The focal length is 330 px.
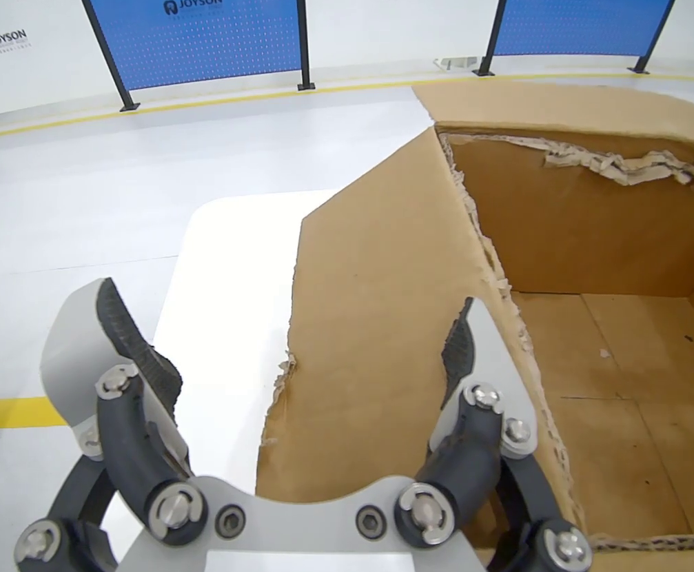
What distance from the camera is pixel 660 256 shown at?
1.029 feet

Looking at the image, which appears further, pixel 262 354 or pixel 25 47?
pixel 25 47

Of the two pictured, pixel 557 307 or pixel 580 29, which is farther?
pixel 580 29

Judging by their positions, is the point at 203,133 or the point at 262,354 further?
the point at 203,133

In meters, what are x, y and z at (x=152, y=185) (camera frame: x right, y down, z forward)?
(-1.077, -0.567, 1.710)

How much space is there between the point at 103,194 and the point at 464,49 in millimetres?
2886

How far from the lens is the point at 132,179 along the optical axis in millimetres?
1744

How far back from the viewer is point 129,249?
1380 mm

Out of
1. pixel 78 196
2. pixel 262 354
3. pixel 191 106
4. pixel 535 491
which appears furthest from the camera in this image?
pixel 191 106

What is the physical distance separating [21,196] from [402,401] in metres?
2.51

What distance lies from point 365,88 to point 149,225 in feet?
6.65

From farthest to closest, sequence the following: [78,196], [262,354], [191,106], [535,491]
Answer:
[191,106]
[78,196]
[262,354]
[535,491]

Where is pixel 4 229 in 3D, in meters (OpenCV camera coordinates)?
(-1.789, -0.306, 1.449)

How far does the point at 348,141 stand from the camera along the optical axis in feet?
6.69

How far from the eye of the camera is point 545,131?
0.796ft

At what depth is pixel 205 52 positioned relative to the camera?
232.6 cm

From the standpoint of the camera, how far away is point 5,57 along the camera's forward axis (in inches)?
78.34

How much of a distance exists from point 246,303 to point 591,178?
301 millimetres

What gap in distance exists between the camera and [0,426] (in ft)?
2.77

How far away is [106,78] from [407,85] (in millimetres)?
2363

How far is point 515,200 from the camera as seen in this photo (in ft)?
0.88

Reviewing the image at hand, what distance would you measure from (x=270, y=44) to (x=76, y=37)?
1412mm

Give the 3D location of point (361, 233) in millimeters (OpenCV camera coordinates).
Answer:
(8, -29, 189)
